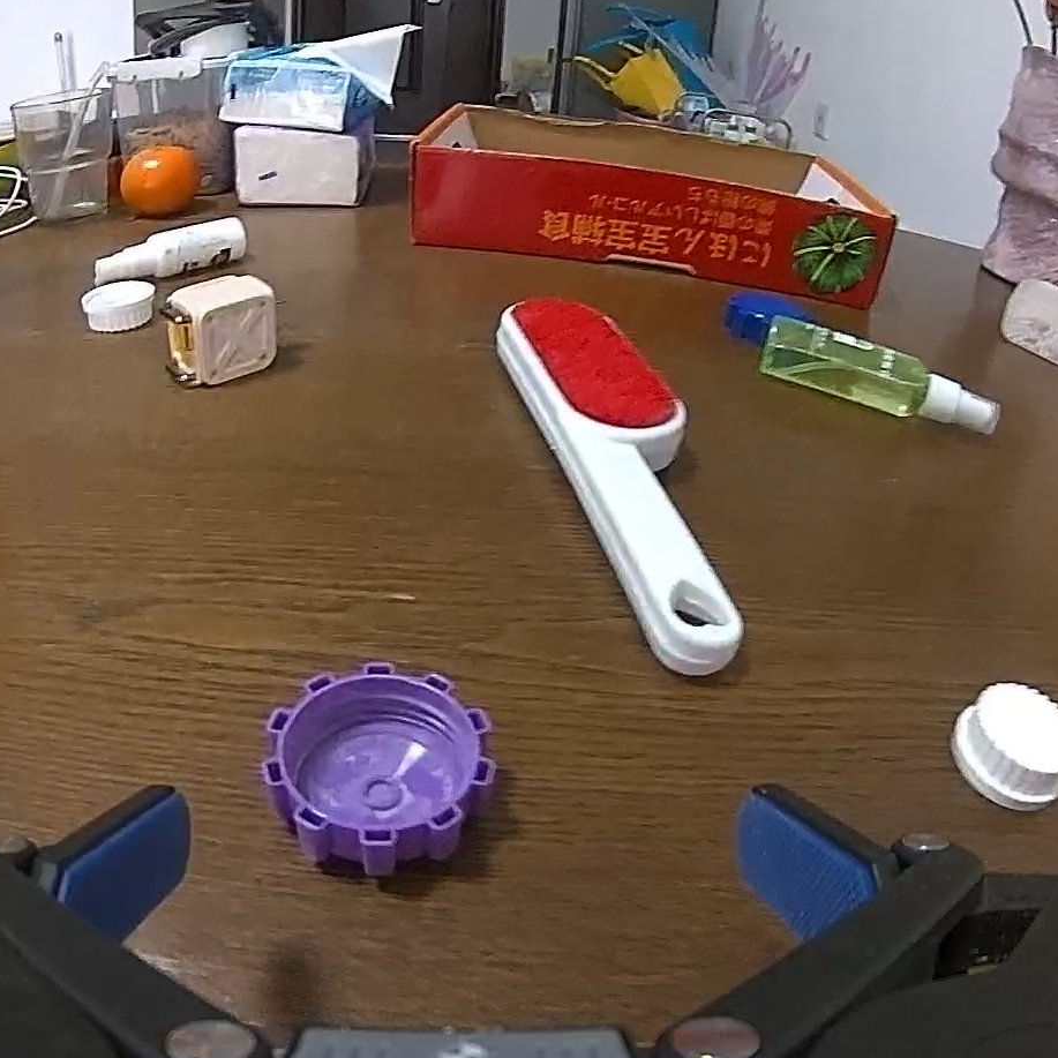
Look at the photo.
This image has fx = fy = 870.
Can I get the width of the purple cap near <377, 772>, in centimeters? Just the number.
5.0
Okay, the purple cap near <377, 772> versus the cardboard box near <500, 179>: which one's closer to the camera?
purple cap
